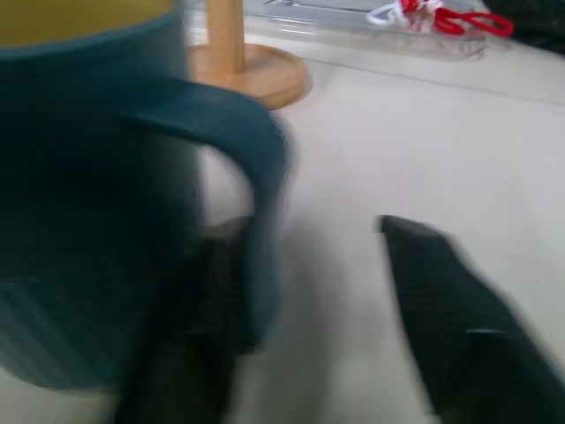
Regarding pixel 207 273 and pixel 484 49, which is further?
pixel 484 49

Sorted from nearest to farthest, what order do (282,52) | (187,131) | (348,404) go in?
(187,131)
(348,404)
(282,52)

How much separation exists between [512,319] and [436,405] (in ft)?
0.081

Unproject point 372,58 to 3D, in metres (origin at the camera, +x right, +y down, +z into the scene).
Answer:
(0.097, -0.158, 0.357)

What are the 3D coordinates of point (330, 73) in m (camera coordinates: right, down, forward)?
(0.049, -0.129, 0.324)

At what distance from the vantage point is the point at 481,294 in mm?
65

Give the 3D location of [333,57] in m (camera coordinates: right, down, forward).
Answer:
(0.056, -0.156, 0.352)

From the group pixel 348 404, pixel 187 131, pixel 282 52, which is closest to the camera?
pixel 187 131

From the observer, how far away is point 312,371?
114 millimetres

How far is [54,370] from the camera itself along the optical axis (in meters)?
0.095

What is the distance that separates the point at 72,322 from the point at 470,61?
416mm

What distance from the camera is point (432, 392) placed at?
72 mm

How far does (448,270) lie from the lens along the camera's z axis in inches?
2.73

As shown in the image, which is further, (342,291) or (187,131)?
(342,291)

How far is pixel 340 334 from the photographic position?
0.408 ft

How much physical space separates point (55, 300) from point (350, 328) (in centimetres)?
9.3

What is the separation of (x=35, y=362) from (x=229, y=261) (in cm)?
6.9

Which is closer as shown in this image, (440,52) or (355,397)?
(355,397)

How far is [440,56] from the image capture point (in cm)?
36.6

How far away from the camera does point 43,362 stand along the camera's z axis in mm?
93

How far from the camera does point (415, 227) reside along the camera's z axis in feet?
0.284

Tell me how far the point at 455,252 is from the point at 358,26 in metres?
0.361

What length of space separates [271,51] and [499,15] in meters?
0.280
